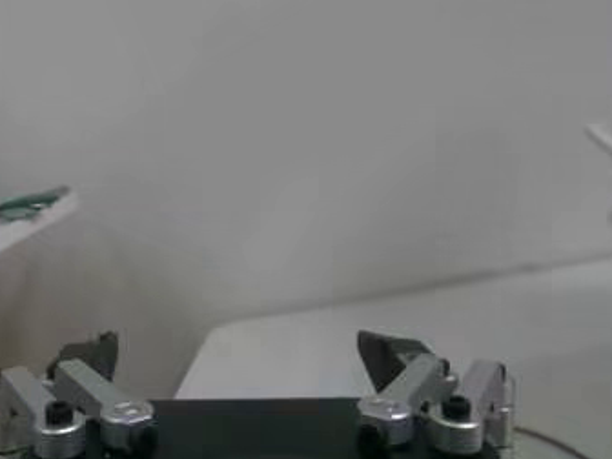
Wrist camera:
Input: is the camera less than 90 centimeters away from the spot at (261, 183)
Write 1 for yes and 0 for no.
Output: 1
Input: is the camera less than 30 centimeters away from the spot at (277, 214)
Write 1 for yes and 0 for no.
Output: 0
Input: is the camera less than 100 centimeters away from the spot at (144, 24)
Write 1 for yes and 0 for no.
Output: 1
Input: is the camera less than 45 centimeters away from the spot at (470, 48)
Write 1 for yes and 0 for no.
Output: 0
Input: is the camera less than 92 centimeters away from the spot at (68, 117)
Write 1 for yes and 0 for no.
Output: 1
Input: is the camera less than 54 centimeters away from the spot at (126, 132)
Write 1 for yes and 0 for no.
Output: 0
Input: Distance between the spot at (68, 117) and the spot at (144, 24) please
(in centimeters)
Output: Approx. 15.3 centimeters
